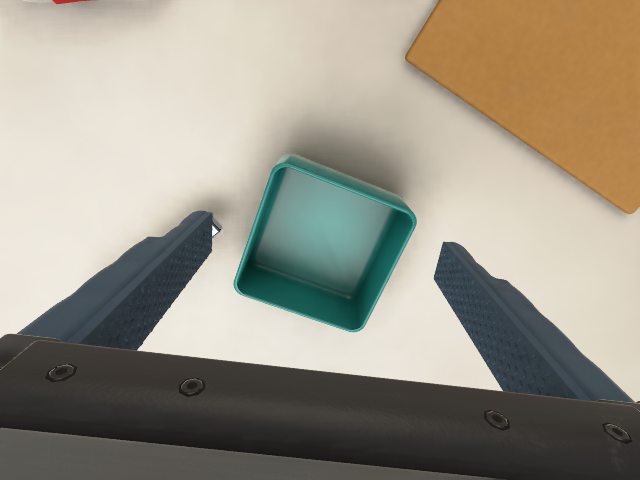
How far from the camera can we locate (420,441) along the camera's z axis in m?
0.06

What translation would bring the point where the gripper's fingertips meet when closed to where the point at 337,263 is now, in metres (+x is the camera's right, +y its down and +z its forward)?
(0.011, 0.016, 0.102)

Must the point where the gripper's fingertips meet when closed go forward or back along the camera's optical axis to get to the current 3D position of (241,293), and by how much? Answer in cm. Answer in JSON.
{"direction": "forward", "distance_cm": 5.9}

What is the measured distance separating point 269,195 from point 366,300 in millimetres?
110

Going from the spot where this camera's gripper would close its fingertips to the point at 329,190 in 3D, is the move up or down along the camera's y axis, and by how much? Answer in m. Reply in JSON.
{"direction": "up", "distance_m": 0.043}

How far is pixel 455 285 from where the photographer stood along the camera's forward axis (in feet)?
0.60

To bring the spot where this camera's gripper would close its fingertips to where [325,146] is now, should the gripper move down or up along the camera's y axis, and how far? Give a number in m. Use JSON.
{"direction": "up", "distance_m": 0.075}

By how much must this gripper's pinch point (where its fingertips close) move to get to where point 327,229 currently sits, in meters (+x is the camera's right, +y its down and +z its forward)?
(0.003, -0.012, 0.091)

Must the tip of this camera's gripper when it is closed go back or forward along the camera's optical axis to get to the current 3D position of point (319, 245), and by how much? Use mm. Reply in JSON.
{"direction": "forward", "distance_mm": 96}

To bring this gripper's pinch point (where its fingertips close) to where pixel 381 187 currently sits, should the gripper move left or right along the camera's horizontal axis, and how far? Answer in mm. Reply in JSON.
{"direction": "right", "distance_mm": 45}

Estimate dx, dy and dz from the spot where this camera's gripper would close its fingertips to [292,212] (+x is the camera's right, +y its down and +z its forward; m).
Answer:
(-0.026, -0.026, 0.086)

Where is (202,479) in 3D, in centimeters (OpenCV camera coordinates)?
(-1.7, 3.4, 5.2)

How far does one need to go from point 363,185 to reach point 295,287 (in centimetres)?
10.3

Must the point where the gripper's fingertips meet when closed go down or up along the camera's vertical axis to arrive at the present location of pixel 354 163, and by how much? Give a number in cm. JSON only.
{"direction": "up", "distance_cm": 6.3}

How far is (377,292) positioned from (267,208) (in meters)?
0.11

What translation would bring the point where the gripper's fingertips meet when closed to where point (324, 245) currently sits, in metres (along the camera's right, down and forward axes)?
(0.000, 0.001, 0.096)

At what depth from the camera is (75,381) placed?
0.217 feet

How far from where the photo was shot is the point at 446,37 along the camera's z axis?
0.24m

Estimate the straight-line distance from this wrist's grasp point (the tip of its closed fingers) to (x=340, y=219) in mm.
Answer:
91

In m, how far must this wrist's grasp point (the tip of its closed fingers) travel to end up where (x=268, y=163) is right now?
0.11
